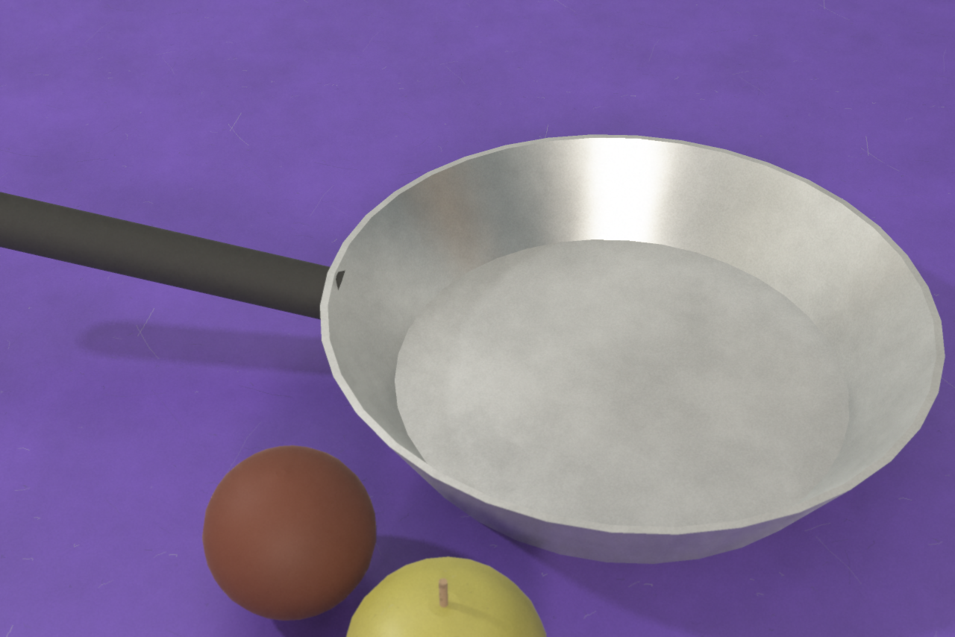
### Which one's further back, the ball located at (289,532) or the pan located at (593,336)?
the pan

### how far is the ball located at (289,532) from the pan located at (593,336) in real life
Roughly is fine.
188 mm

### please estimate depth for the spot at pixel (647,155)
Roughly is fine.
567 mm

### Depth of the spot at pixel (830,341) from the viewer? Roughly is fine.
518 mm

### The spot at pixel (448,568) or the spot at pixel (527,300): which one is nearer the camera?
the spot at pixel (448,568)

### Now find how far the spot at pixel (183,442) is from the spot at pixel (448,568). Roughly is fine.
161 mm

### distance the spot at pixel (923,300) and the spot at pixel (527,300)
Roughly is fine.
165 mm

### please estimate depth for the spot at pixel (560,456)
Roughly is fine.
469 mm

